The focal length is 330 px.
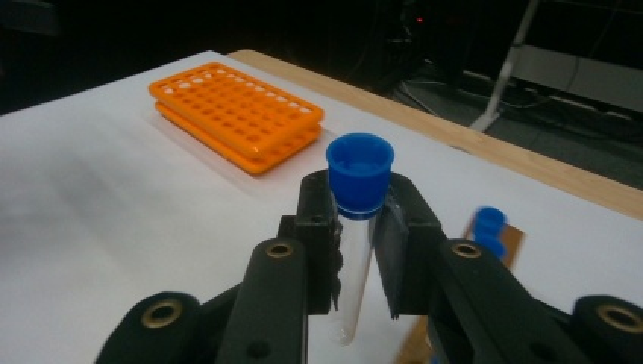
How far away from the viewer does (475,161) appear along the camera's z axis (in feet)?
1.405

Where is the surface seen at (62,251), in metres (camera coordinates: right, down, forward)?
(-0.247, 0.067, 0.313)

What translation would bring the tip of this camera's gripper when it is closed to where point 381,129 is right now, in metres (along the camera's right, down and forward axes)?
(0.079, -0.082, 0.369)

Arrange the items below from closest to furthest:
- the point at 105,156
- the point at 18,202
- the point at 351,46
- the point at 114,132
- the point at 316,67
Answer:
1. the point at 18,202
2. the point at 105,156
3. the point at 114,132
4. the point at 351,46
5. the point at 316,67

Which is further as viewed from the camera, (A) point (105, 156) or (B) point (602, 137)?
(B) point (602, 137)

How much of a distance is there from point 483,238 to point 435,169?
0.830 ft

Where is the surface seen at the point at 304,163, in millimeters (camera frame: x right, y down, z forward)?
(-21, -23, 420)

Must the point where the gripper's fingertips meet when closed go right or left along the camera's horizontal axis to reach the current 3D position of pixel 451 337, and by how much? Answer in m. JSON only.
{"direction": "right", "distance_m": 0.018}

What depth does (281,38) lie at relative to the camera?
1694mm

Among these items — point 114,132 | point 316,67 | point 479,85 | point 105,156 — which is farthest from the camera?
point 479,85

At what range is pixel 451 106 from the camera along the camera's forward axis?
5.978 feet

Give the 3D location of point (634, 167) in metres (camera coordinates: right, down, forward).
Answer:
(1.372, -0.060, 1.433)

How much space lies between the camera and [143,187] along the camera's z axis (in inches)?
15.00

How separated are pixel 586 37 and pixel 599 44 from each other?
0.069 meters

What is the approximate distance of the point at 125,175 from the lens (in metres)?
0.397

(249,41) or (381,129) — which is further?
(249,41)

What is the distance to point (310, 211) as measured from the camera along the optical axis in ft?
0.258

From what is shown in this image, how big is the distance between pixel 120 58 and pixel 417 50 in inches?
64.05

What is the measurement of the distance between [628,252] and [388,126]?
0.989 feet

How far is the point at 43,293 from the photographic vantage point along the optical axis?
28.0 cm

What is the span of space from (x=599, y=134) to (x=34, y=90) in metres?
2.250

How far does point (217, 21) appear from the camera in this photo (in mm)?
1402

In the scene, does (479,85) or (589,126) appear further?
(479,85)

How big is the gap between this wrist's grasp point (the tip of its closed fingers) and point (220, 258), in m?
0.233

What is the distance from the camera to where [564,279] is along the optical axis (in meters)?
0.296

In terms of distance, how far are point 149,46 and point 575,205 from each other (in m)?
1.284

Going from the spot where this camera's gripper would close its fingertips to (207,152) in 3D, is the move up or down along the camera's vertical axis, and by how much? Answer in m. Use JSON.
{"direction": "up", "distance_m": 0.045}
